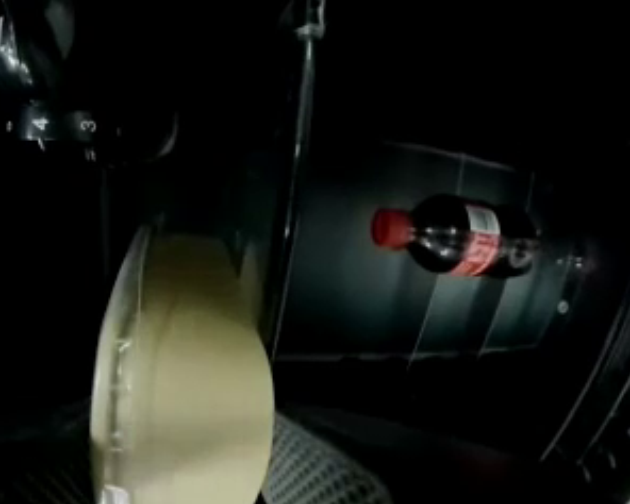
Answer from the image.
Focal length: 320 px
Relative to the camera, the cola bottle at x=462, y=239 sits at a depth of 25.4 cm.
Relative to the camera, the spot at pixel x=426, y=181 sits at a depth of 39.4 cm.
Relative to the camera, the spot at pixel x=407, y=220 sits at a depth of 25.0 cm.
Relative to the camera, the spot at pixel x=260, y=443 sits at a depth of 8.2 cm.
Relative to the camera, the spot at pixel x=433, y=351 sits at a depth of 48.0 cm.
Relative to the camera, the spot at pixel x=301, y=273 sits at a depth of 38.2 cm.
